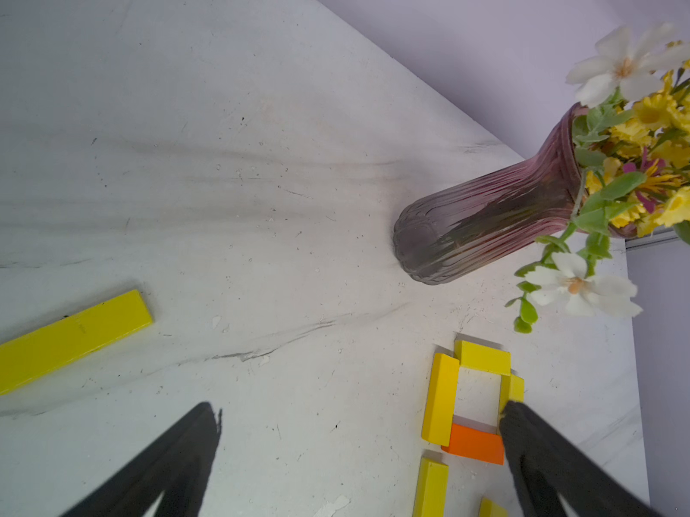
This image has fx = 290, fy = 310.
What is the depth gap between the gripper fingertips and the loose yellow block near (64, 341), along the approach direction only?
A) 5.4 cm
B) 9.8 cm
B)
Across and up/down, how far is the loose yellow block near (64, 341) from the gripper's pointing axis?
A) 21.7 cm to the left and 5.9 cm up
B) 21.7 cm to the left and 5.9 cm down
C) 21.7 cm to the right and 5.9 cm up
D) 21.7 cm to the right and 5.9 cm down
B)
